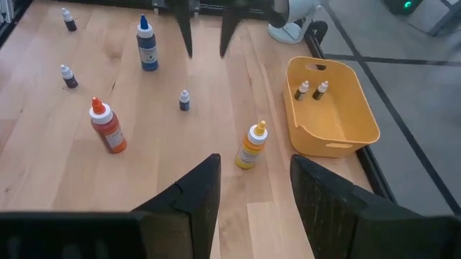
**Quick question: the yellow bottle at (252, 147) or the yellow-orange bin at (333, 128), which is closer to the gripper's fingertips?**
The yellow bottle.

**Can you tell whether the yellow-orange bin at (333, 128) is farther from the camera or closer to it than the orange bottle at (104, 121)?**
Farther.

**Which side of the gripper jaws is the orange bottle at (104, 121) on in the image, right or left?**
Left.

